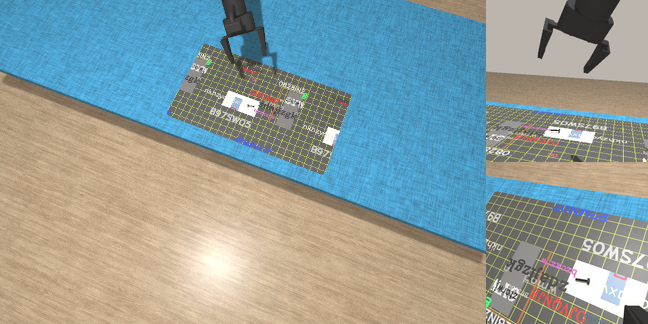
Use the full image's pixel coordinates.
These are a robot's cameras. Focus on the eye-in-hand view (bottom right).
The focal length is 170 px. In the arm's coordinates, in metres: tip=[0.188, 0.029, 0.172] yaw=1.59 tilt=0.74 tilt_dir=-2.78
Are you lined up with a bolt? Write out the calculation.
Bolt: at (583, 280)
Going straight down, the gripper lands at: (588, 321)
Error right in the picture ≈ -0.001 m
Error up in the picture ≈ 0.063 m
Picture right, in the arm's axes = (cos(yaw), sin(yaw)) = (cos(1.59), sin(1.59)) = (-0.019, 1.000)
Picture up, in the arm's axes = (-sin(yaw), cos(yaw)) = (-1.000, -0.019)
Move = error right × picture right + error up × picture up = -0.001 × (-0.019, 1.000) + 0.063 × (-1.000, -0.019) = (-0.063, -0.002) m
Target = tip + move = (0.188, 0.029) + (-0.063, -0.002) = (0.125, 0.027) m
Distance to move = √((-0.063)² + (-0.002)²) = 0.063 m
Lined up (within 0.02 m)? 0.063 ≥ 0.02, so no
